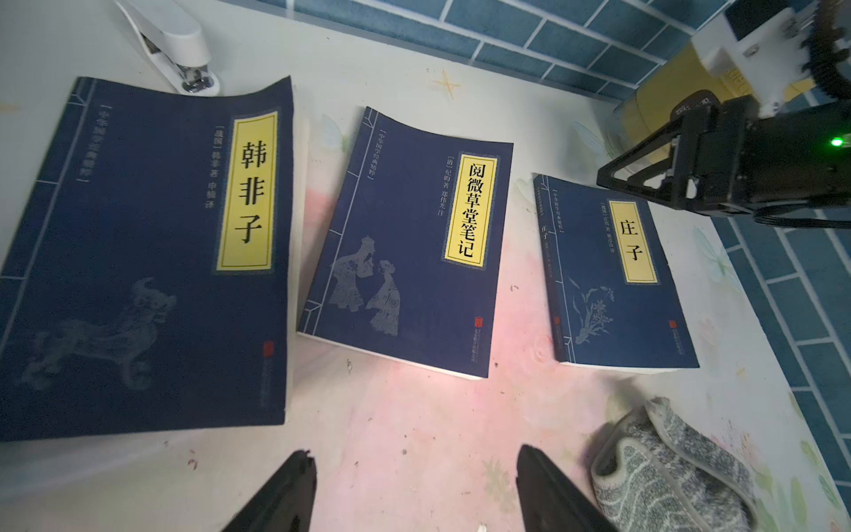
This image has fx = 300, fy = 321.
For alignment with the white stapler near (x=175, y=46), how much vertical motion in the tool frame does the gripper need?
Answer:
up by 12.4 cm
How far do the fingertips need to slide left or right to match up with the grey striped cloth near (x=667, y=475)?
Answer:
right by 20.2 cm
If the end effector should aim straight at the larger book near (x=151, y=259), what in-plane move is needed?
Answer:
left by 13.7 cm, up by 2.9 cm
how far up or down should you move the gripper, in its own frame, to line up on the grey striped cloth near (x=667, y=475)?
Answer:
down by 14.7 cm
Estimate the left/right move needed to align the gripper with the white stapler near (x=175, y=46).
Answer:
left by 13.3 cm
